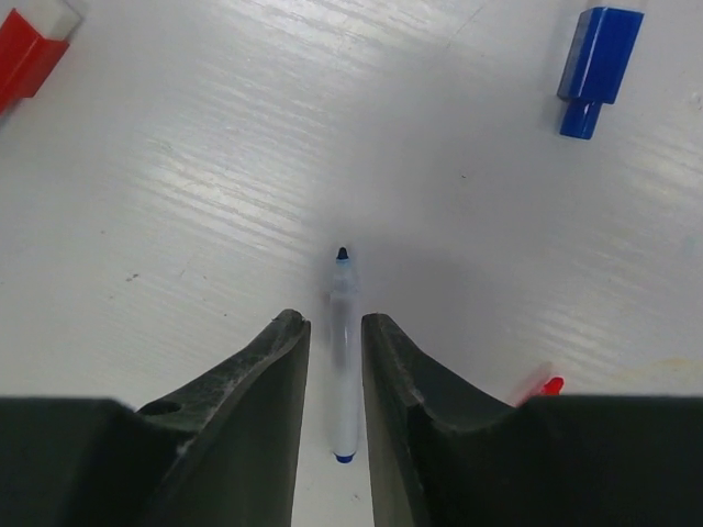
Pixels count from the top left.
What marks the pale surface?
It has a few small dark specks and faint streaks of reflected light.
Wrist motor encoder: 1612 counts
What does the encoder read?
1612 counts
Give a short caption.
Gripper poised over a marker
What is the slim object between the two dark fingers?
It is a marker pen with a pale, whitish barrel.
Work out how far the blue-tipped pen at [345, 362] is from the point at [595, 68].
12.2 centimeters.
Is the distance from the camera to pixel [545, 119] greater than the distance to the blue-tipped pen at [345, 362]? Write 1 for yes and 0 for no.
0
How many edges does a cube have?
Twelve edges
